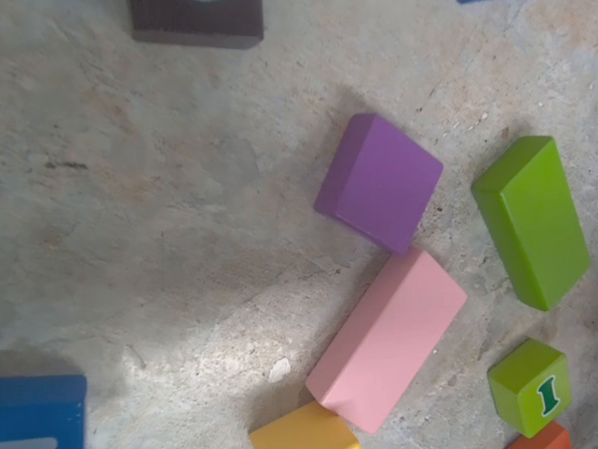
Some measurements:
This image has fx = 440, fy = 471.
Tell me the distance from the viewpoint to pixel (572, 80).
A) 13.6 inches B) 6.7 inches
B)
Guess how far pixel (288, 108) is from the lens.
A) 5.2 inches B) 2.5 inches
A)
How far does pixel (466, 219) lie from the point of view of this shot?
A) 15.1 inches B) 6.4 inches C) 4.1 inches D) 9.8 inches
B)
